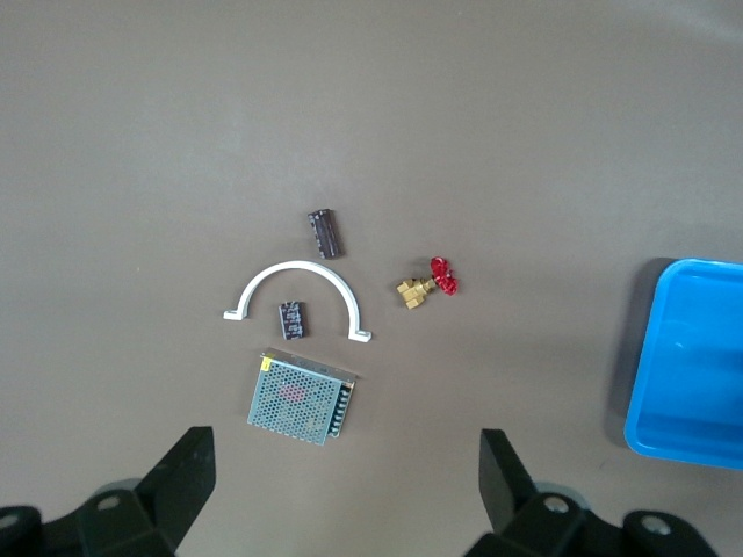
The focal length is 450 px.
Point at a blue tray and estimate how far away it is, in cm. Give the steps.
Position in the image: (685, 417)
Edge pixels: (683, 260), (683, 461)
Apparent span = 461 - 260 = 201 px
True span ≈ 26.4 cm
Distance from the camera = focal length * true span / apparent span = 450 * 26.4 / 201 = 59.1 cm
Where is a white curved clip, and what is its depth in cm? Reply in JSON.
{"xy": [238, 313], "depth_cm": 60.2}
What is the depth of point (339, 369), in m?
0.628
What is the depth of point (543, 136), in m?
0.565
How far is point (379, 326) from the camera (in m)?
0.616
